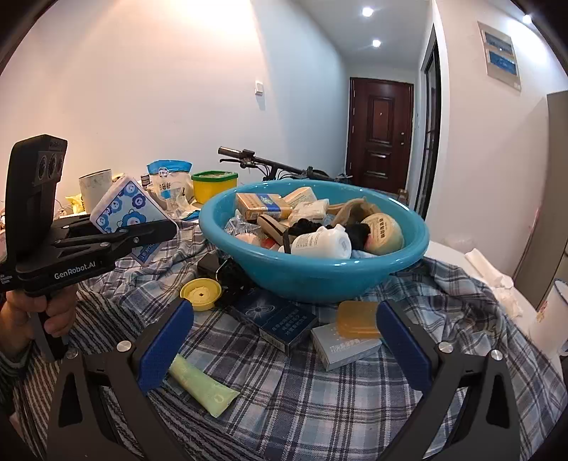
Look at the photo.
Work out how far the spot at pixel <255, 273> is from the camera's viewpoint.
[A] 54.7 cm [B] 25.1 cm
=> [B]
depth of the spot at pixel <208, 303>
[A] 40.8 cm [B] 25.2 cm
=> [B]
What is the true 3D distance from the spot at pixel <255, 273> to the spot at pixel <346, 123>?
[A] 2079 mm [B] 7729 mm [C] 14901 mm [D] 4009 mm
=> [D]
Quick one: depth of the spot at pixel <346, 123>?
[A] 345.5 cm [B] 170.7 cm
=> [A]
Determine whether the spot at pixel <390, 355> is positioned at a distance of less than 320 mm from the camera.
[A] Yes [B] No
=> [A]
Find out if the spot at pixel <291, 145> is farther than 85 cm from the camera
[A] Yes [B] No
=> [A]
